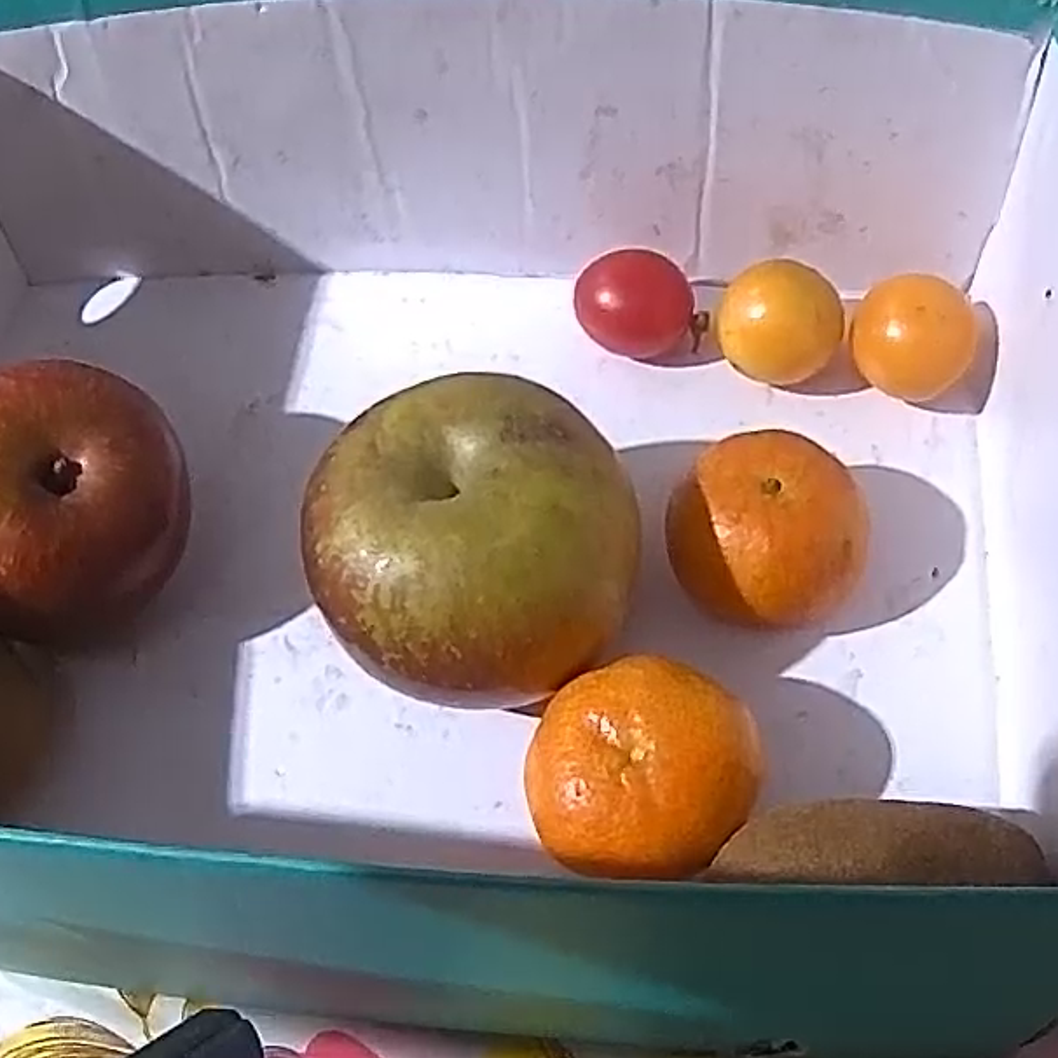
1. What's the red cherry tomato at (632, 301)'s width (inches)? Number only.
1.2
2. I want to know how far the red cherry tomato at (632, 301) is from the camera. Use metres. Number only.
0.313
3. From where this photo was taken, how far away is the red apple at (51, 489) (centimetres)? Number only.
25.5
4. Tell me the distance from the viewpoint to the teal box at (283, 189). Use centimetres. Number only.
31.2
